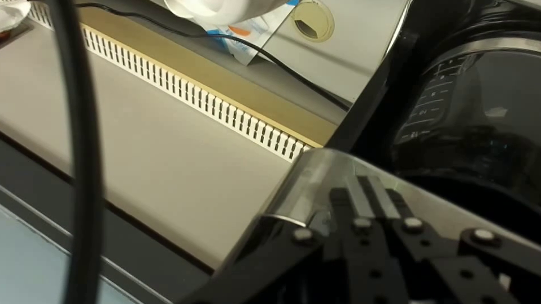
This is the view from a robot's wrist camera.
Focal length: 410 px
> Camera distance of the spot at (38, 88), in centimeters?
Maybe 66.0 centimeters.
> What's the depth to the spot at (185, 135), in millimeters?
Around 642 millimeters.
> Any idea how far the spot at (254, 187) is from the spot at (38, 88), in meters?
~0.374 meters
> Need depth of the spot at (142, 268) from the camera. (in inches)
It's roughly 20.2 inches from the lens.
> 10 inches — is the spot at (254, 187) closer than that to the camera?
nope
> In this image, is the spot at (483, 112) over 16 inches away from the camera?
nope
